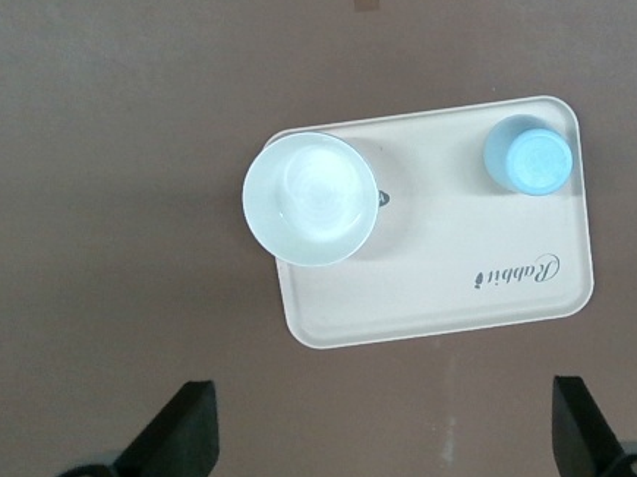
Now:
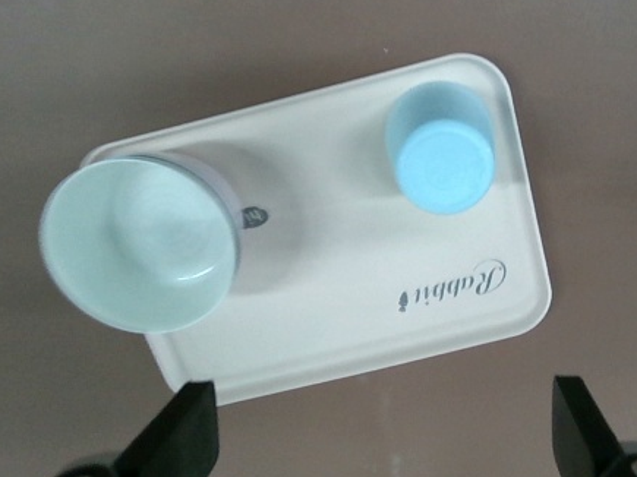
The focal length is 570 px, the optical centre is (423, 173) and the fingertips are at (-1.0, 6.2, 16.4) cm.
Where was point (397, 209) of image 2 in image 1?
[484, 207]
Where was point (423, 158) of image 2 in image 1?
[524, 154]
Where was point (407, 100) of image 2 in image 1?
[505, 124]
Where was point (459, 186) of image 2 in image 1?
[547, 175]
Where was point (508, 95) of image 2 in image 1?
[577, 130]
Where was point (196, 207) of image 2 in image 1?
[343, 182]
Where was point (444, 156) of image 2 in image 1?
[539, 153]
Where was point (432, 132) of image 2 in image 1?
[531, 136]
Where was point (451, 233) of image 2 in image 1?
[522, 229]
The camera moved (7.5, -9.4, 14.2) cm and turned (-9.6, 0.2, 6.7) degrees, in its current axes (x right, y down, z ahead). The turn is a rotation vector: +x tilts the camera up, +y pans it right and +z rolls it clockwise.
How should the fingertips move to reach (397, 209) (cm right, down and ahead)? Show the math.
In image 1: (484, 207)
Lens distortion: small
With the camera's turn undone = (484, 207) rotated by (9.6, -0.2, -6.7) degrees = (480, 104)
Parallax in y = 104 - 209 = -105 px
Pixels from centre = 104 - 173 = -69 px
Depth = (focal length × move down - pixels from centre × move ahead) / parallax = (570 × (-9.4) - (-69) × 14.2) / (-105) = (-5358 - (-979.8)) / (-105) = -4378.2 / (-105) = 41.7 cm
Right of the camera = (x - centre x) × depth / focal length = (397 - 423) × 41.7 / 570 = -1.9 cm
Down from the camera = (y - centre y) × depth / focal length = (209 - 173) × 41.7 / 570 = 2.6 cm
From the fingertips = (right, down, depth) - fingertips = (-1.9, 2.6, 41.7) - (-1.0, 6.2, 16.4) = (-0.9, -3.6, 25.3) cm
Between the fingers? no
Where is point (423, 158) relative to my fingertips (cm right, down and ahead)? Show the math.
In image 1: (524, 154)
Lens distortion: small
With the camera's turn undone = (524, 154) rotated by (9.6, -0.2, -6.7) degrees = (515, 45)
Parallax in y = 45 - 158 = -113 px
Pixels from centre = 45 - 173 = -128 px
Depth = (focal length × move down - pixels from centre × move ahead) / parallax = (570 × (-9.4) - (-128) × 14.2) / (-113) = (-5358 - (-1817.6)) / (-113) = -3540.4 / (-113) = 31.3 cm
Right of the camera = (x - centre x) × depth / focal length = (423 - 423) × 31.3 / 570 = 0.0 cm
Down from the camera = (y - centre y) × depth / focal length = (158 - 173) × 31.3 / 570 = -0.8 cm
From the fingertips = (right, down, depth) - fingertips = (0.0, -0.8, 31.3) - (-1.0, 6.2, 16.4) = (1.0, -7.0, 14.9) cm
Between the fingers? no
